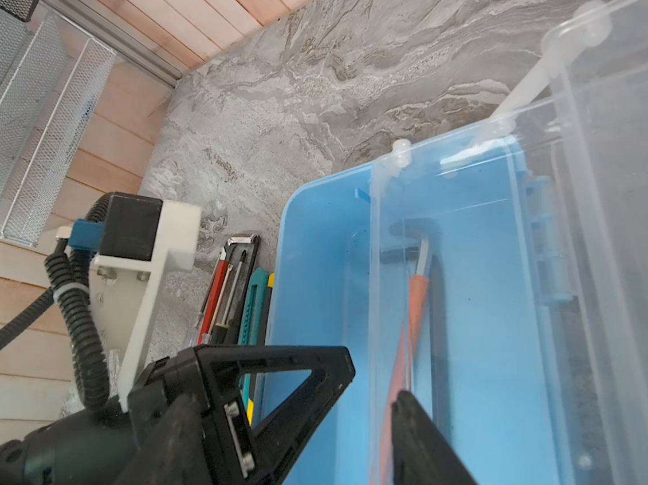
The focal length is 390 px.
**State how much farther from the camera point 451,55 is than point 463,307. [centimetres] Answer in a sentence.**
The offset in depth of point 451,55 relative to point 463,307 is 6.0 centimetres.

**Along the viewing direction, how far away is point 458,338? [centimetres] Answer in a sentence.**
Point 458,338 appears at a camera distance of 24.7 centimetres.

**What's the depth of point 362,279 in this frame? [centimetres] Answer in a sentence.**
The scene depth at point 362,279 is 30.2 centimetres.

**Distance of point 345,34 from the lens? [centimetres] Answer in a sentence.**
Measured from the camera, point 345,34 is 40.8 centimetres away.

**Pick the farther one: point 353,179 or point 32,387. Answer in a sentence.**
Of point 353,179 and point 32,387, the one with the larger depth is point 32,387.

